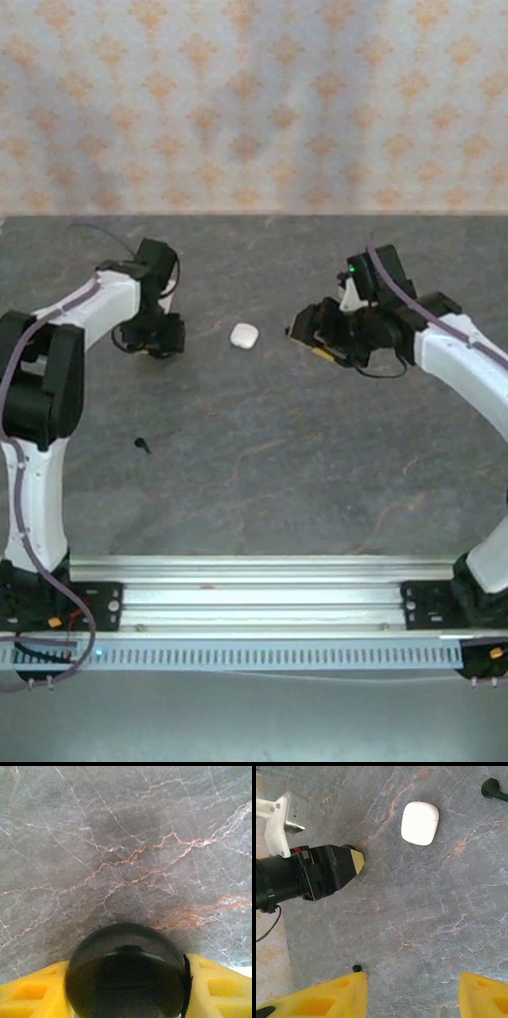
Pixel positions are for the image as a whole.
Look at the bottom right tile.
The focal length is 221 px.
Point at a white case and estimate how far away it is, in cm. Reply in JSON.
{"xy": [420, 821], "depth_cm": 24.0}
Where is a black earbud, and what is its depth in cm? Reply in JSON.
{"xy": [496, 791], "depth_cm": 19.5}
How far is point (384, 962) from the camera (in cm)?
34.0
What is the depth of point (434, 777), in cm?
24.2
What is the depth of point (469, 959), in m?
0.244
